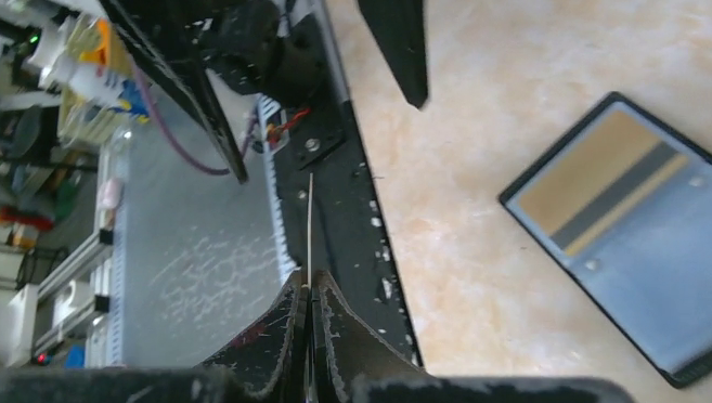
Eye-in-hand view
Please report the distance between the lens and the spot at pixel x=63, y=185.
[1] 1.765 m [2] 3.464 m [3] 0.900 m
2
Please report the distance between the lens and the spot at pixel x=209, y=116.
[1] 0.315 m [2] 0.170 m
2
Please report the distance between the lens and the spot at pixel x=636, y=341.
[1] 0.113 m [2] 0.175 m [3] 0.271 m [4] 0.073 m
3
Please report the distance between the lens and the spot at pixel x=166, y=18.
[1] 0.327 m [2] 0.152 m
2
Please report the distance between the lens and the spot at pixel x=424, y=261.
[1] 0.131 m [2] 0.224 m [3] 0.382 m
3
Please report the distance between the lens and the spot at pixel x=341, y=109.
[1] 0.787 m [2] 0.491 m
2
